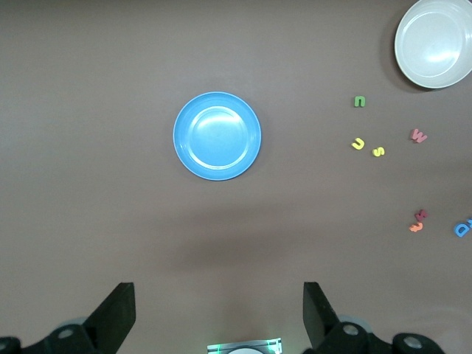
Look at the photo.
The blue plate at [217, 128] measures 19.7 cm across.
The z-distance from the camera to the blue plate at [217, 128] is 65.8 cm.
